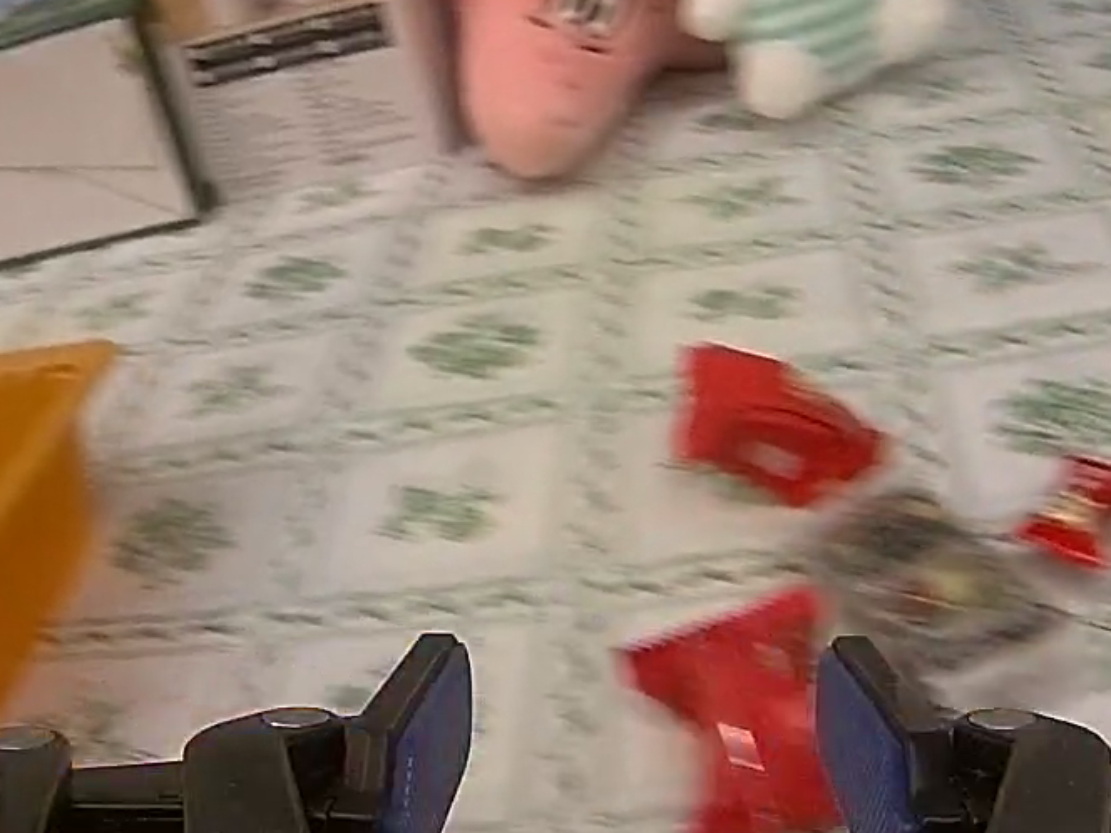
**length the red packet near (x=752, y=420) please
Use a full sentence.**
Judging from the image, the red packet near (x=752, y=420) is about 59 mm long.

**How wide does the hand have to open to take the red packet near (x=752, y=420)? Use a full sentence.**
In reality, the red packet near (x=752, y=420) is 35 mm wide.

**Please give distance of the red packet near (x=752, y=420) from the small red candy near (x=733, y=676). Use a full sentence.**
The straight-line distance between the red packet near (x=752, y=420) and the small red candy near (x=733, y=676) is 92 mm.

